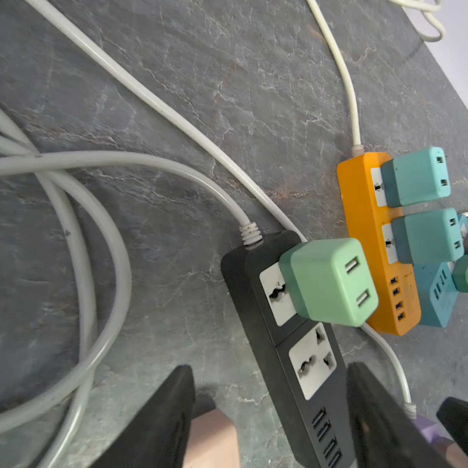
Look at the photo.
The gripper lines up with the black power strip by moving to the right.
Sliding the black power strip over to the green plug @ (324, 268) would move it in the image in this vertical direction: up.
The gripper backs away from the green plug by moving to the left.
